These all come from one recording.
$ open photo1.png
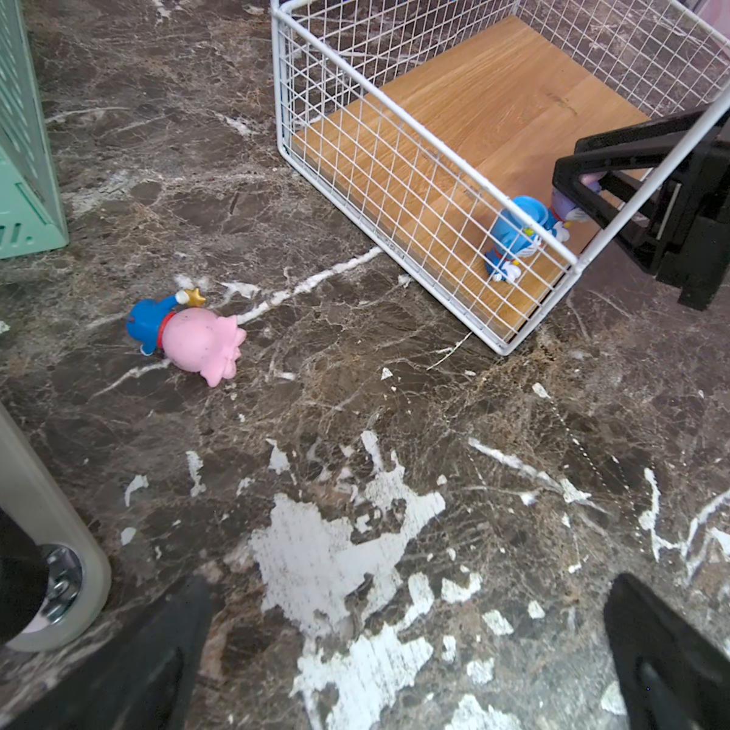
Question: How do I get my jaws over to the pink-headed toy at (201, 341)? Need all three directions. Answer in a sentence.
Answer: Reaching the pink-headed toy at (201, 341) means the fingers travel 3.7 inches to the left, 0.4 inches up and 4.4 inches forward.

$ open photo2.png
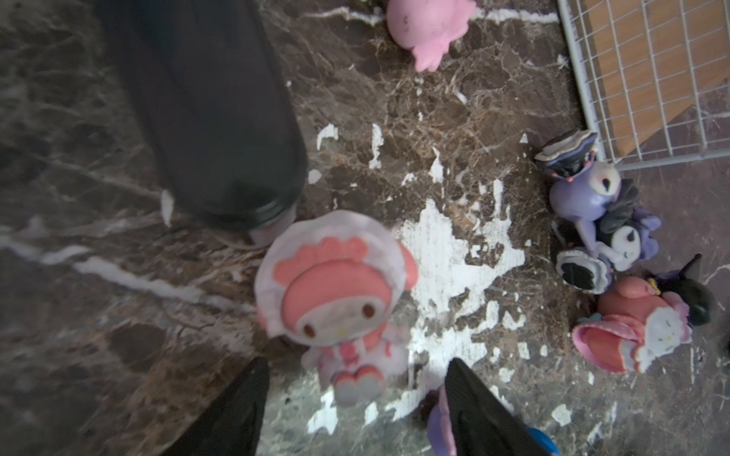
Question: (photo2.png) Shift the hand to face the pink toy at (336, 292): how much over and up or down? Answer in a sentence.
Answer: To center the pink toy at (336, 292) on the tool axis, the gripper moves 0.3 inches to the left and 1.4 inches up.

